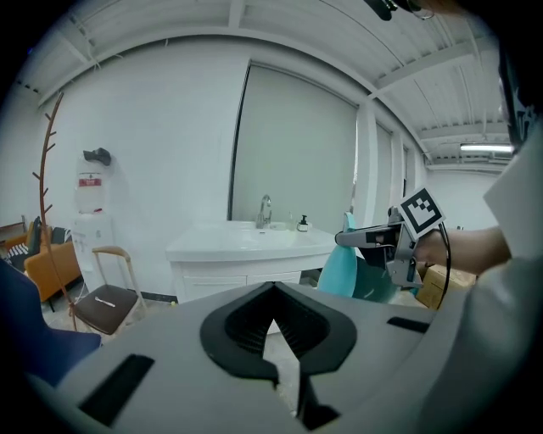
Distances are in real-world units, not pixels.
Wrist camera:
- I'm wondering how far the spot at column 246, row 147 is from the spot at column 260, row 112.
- 16 inches
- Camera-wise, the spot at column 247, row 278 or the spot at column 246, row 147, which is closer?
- the spot at column 247, row 278
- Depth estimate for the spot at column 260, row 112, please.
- 40 inches
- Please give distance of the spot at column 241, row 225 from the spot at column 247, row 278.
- 18 inches
